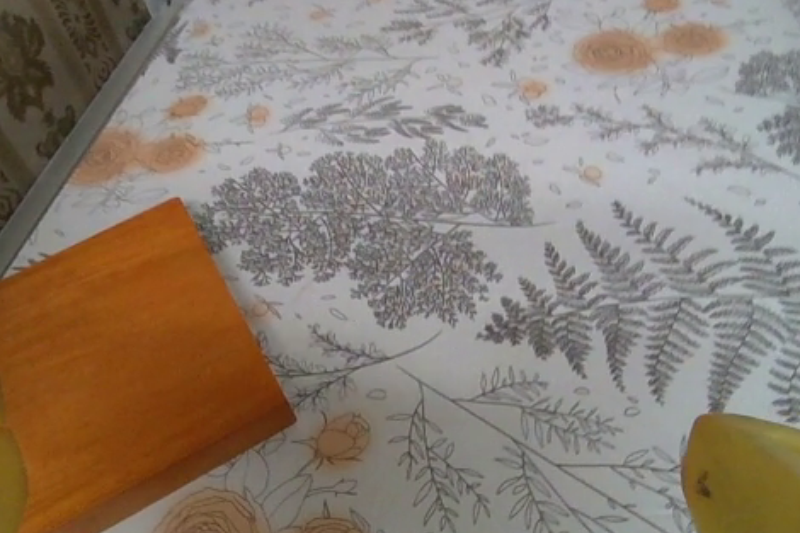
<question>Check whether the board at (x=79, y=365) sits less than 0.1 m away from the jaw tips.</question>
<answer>No</answer>
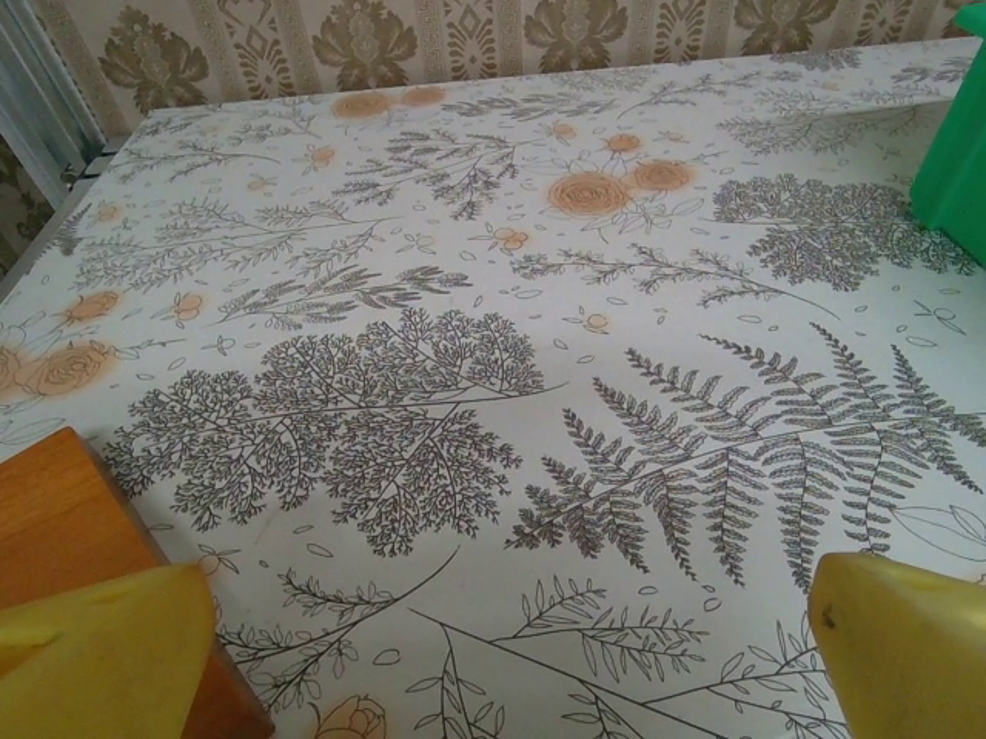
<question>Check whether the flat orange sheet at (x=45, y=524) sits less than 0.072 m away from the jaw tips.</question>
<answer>No</answer>
